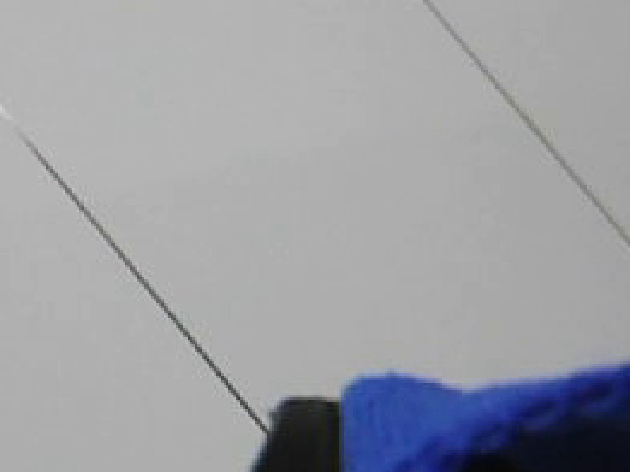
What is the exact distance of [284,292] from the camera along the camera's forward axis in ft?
3.474

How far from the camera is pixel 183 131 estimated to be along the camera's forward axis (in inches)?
41.96

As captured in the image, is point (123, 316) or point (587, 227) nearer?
point (123, 316)

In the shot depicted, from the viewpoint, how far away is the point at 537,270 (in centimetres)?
112.2

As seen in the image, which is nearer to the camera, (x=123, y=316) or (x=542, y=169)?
(x=123, y=316)

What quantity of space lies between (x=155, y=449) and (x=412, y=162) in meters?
0.352

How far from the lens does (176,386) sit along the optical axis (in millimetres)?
1020

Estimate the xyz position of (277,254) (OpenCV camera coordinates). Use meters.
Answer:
(-0.033, 0.016, 1.064)

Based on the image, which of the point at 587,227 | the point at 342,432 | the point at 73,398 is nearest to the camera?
the point at 342,432

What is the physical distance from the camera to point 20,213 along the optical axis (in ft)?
3.322

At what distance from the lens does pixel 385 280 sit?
3.559 feet

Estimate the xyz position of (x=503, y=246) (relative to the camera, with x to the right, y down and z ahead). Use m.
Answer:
(0.179, 0.010, 1.120)

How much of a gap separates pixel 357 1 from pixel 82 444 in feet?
1.585

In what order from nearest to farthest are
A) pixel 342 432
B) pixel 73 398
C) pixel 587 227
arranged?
pixel 342 432 < pixel 73 398 < pixel 587 227

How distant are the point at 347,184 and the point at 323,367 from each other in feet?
0.558

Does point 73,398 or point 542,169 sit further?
point 542,169

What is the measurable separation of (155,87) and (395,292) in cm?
28.6

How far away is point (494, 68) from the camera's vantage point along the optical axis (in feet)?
3.802

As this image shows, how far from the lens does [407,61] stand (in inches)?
44.86

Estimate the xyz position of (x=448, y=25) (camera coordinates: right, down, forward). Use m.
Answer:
(0.132, -0.208, 1.160)

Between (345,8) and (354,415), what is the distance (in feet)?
3.442

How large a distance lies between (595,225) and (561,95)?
0.134 metres

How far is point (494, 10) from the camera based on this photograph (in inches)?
46.19
